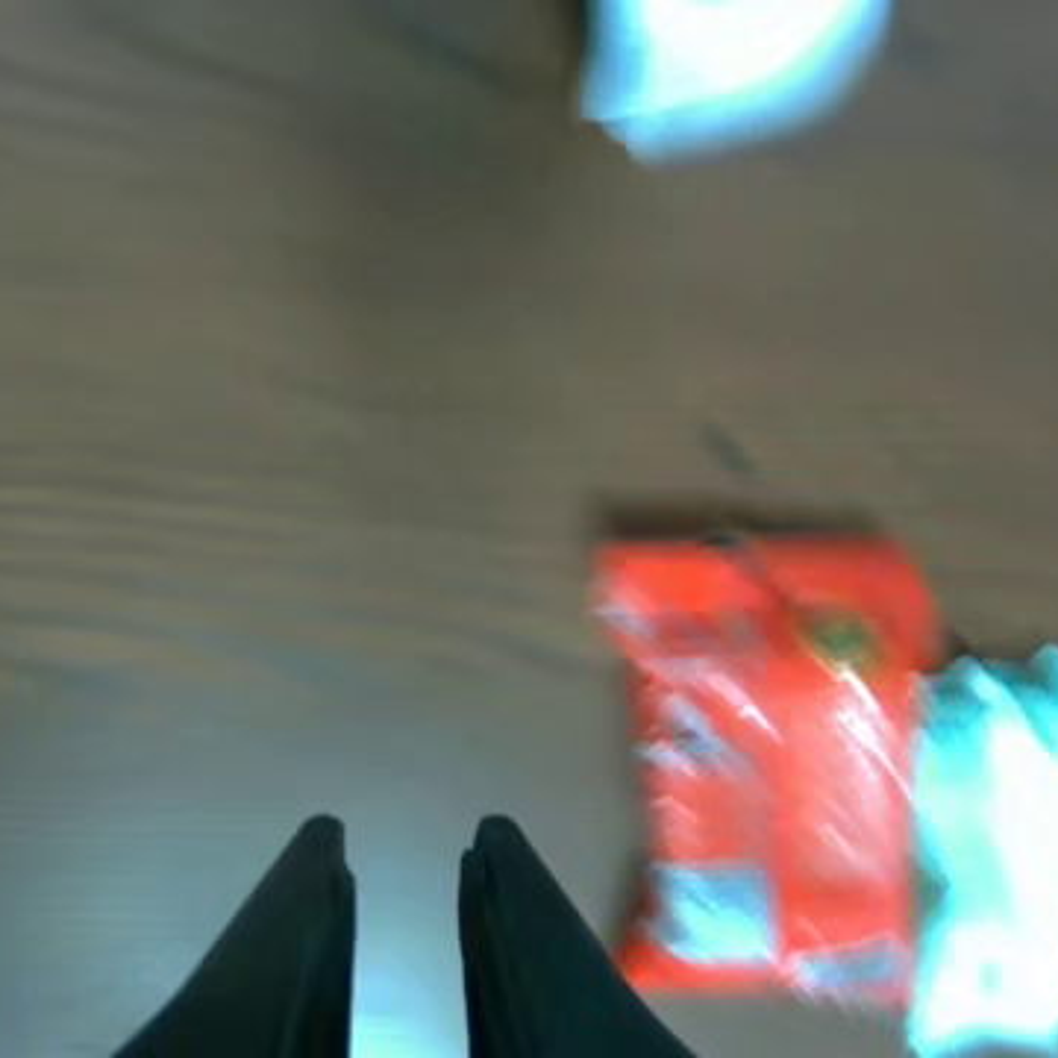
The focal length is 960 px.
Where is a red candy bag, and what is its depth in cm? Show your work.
Position in the image: (774, 633)
Endpoints: (767, 542), (767, 985)
Size in the image = 985 - 542 = 443 px
Physical size ≈ 15.6 cm
Depth = focal length · physical size / size in the image = 960 · 15.6 / 443 = 33.8 cm
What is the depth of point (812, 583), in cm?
34.4
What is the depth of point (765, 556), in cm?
34.9
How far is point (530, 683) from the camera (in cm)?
34.4
